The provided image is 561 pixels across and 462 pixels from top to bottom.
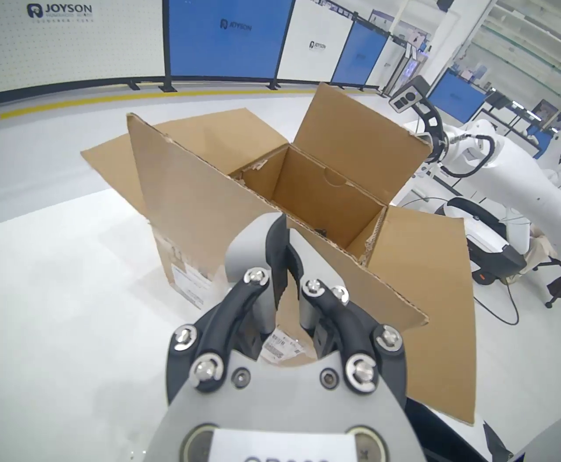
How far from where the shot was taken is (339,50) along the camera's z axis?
3.120m

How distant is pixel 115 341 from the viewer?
0.273 m

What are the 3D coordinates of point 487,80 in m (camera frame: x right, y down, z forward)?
(4.412, -3.326, 4.099)

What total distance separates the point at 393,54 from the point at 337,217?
5463 mm

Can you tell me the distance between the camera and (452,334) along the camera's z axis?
194 mm

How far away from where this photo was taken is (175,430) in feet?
0.162

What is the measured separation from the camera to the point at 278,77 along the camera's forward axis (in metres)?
2.813

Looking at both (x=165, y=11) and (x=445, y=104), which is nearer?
(x=165, y=11)

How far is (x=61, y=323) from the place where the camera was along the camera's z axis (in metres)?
0.265

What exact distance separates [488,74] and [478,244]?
211.54 inches

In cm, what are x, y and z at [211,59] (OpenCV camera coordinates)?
(-78.7, -179.6, 209.5)

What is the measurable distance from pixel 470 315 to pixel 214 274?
0.896ft

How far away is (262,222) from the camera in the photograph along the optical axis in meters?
0.111

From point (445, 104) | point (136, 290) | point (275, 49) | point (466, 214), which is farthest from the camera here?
point (445, 104)

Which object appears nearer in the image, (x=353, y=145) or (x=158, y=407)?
(x=158, y=407)

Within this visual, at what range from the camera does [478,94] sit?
4.102 meters

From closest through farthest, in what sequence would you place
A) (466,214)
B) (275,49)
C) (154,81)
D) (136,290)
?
(136,290)
(466,214)
(154,81)
(275,49)

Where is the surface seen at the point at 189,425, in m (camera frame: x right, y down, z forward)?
(-0.025, 0.050, 0.050)

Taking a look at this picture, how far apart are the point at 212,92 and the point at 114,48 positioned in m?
0.962

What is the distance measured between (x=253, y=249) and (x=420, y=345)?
0.195 metres

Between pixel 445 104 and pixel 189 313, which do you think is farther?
pixel 445 104

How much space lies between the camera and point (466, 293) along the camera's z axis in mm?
227

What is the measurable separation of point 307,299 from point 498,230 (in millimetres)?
2117
